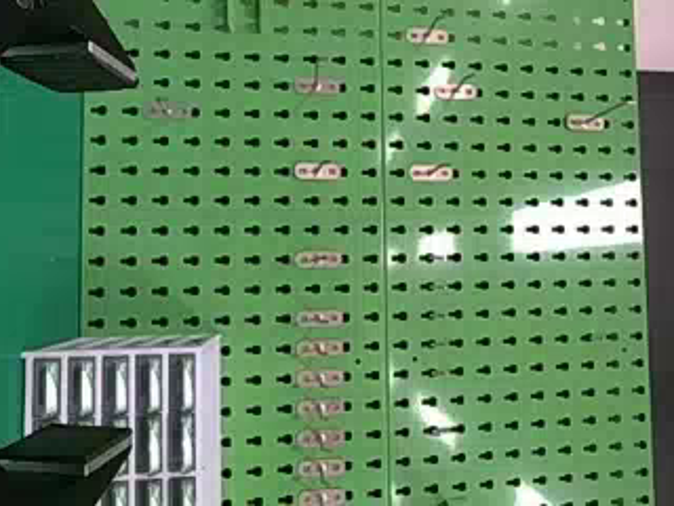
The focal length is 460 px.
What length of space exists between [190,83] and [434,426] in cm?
72.8

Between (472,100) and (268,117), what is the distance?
36.7 centimetres

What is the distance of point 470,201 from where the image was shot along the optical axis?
0.802 m

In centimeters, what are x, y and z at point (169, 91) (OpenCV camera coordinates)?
(-27.9, -26.9, 76.8)

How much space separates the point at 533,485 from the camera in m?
0.786

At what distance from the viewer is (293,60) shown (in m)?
0.790

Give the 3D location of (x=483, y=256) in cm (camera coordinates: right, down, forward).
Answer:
(26.5, 0.6, 81.3)

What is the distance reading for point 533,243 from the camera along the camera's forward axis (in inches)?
31.86

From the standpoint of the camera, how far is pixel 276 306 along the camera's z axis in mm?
764

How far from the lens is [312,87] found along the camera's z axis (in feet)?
2.576

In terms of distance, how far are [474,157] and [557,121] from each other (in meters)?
0.181

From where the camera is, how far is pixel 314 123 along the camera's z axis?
78.7 cm

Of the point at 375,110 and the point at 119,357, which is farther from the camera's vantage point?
the point at 375,110

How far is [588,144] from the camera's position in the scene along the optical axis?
0.828 m

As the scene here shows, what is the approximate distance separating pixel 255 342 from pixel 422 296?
293 mm

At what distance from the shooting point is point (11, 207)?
0.564m

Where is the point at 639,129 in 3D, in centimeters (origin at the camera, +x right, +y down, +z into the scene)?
(61.8, -25.2, 90.3)

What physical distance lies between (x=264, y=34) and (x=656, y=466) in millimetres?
1117

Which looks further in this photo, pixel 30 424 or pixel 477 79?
pixel 477 79

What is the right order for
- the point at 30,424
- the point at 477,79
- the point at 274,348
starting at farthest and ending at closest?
1. the point at 477,79
2. the point at 274,348
3. the point at 30,424

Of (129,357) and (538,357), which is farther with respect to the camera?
(538,357)

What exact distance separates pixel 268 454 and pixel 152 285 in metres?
0.336

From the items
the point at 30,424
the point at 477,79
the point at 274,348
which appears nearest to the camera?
the point at 30,424
